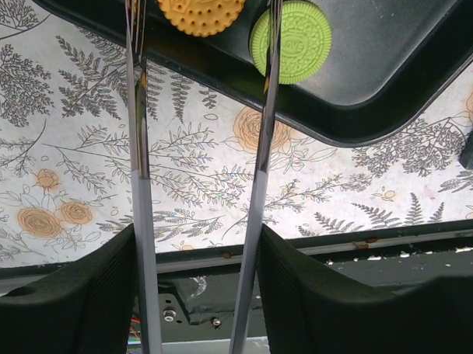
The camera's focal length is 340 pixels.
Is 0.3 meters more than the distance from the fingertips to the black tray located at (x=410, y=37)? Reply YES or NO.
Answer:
YES
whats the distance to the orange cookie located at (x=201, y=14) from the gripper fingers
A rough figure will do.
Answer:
My estimate: 11 centimeters.
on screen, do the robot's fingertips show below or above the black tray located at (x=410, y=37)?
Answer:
The robot's fingertips appear below the black tray located at (x=410, y=37) in the picture.
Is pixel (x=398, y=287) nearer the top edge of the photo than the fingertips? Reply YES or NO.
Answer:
NO.
